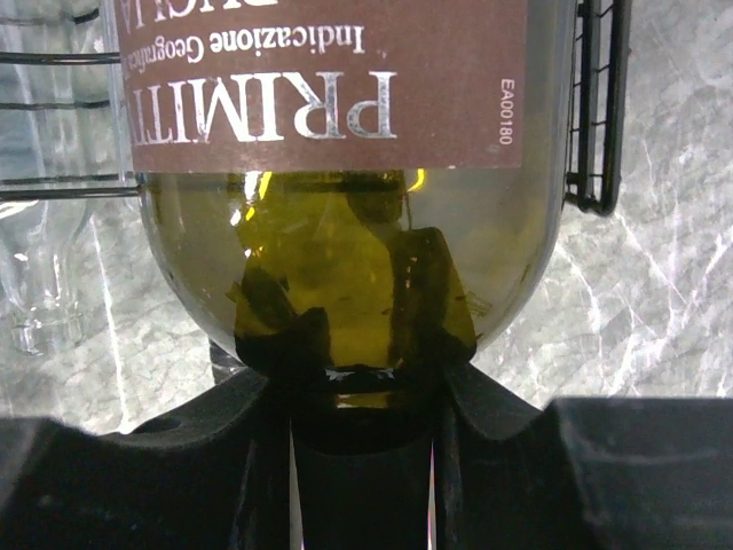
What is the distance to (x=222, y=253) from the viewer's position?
8.4cm

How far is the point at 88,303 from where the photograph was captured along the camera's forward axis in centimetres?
29.5

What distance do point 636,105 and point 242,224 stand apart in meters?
0.227

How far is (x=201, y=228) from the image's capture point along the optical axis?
8.4cm

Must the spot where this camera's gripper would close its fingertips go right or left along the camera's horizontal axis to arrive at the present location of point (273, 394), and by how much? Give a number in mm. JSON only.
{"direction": "left", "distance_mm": 20}

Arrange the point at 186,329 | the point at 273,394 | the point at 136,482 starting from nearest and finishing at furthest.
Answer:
1. the point at 136,482
2. the point at 273,394
3. the point at 186,329

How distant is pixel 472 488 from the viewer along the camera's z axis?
0.196ft

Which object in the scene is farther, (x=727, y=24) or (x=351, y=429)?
(x=727, y=24)

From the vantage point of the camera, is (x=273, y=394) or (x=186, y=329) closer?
(x=273, y=394)

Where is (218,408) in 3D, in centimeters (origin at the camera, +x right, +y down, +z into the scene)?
(-2.5, 2.2, 8.4)

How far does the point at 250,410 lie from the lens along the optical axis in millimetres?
83

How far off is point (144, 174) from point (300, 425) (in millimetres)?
58

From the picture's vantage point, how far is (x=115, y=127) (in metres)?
0.267

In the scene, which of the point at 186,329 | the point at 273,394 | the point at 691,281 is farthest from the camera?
the point at 186,329

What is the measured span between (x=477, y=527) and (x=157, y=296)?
0.263 meters

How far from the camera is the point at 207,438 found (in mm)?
65

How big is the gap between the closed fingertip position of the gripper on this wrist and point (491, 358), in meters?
0.142

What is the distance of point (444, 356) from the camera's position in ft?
0.315

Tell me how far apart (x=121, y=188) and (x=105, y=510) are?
24.0 centimetres

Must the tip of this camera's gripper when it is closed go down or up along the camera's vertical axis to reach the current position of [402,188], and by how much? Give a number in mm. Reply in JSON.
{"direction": "up", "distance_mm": 31}

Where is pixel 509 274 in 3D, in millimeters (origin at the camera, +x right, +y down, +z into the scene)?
(26, 0, 91)

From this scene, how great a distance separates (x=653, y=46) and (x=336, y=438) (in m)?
0.235

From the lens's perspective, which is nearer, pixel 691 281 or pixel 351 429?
pixel 351 429

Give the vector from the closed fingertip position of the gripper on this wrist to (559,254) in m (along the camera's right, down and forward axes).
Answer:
(0.099, -0.028, 0.105)

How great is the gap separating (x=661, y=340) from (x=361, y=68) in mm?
254

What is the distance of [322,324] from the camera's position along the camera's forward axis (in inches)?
3.39

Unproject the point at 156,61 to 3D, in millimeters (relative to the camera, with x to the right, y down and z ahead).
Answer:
(-33, -33, 79)
